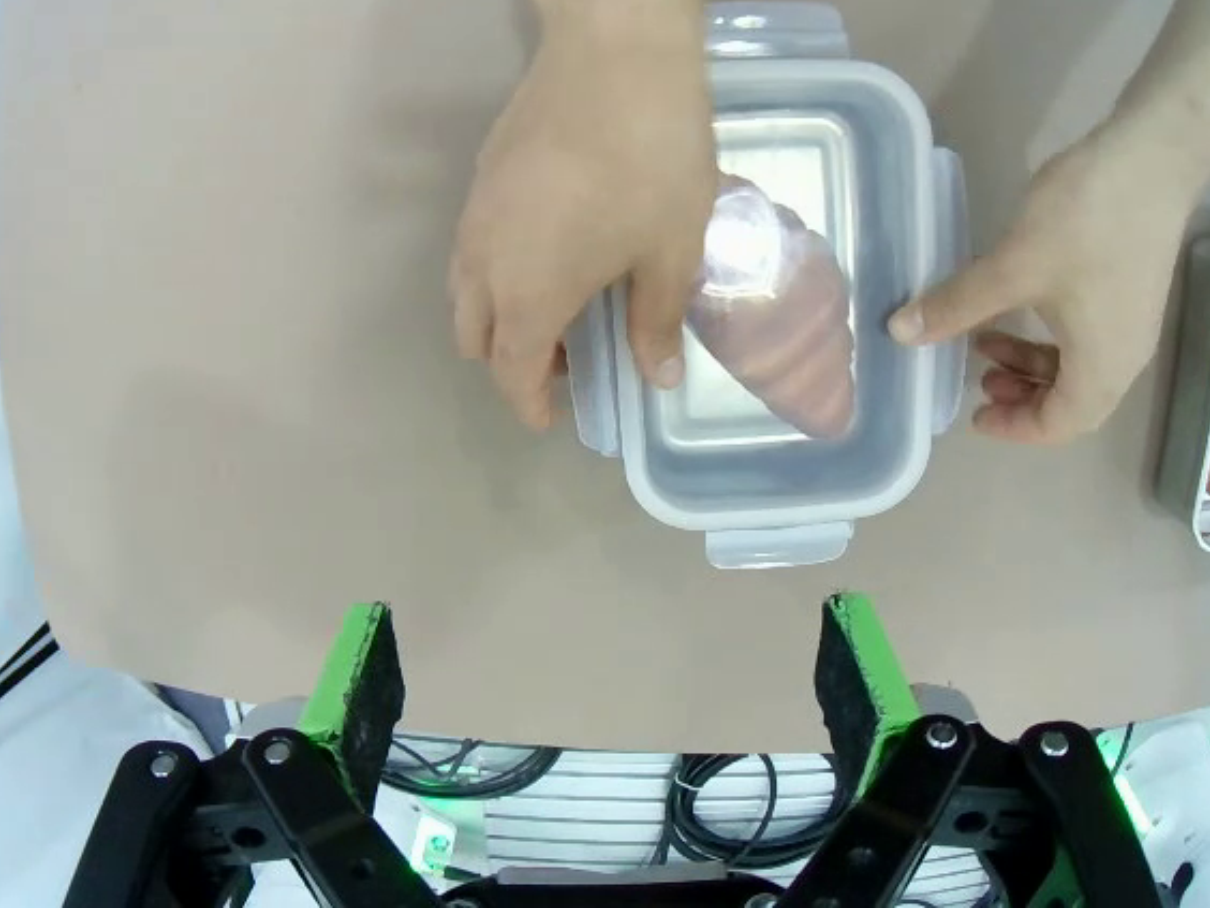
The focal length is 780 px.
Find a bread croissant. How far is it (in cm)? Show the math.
Position in the image: (797, 327)
Edges: (725, 368), (831, 252)
Size in pixels = √((831 − 725)² + (368 − 252)²) = 157 px
True size ≈ 6.8 cm
Distance = focal length × true size / size in pixels = 780 × 6.8 / 157 = 33.8 cm
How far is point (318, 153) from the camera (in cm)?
34.9
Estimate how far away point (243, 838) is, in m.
0.092
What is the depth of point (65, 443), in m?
0.400
